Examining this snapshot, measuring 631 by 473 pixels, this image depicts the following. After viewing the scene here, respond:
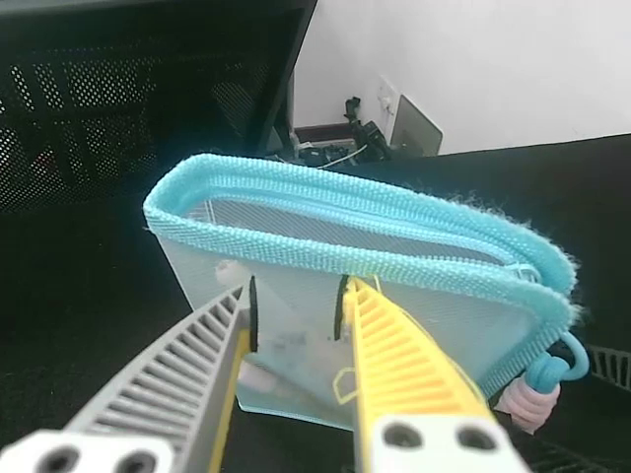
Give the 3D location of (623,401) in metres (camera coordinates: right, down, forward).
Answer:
(0.230, 0.123, 0.322)

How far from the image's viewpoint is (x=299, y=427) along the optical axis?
0.309 metres

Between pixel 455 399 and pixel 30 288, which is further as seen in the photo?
pixel 30 288

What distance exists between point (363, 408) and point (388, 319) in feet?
0.107

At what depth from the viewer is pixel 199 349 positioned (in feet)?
0.352

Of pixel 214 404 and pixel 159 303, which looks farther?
pixel 159 303

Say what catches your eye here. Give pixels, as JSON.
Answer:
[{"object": "pouch", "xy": [424, 296]}]

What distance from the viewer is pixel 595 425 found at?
1.014ft

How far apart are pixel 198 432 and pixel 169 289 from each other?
348mm

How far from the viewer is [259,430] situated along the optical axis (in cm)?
30.8

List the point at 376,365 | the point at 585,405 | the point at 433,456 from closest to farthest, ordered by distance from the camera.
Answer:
the point at 433,456
the point at 376,365
the point at 585,405

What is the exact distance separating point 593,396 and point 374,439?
1.086 feet

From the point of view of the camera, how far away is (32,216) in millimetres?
489

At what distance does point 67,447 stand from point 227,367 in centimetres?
4.1

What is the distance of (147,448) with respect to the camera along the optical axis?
0.243ft

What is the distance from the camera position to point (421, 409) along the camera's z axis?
8.7cm

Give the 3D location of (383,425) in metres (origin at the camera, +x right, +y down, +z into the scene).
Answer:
(0.014, 0.034, 0.078)

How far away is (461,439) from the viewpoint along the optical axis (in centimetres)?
7.8
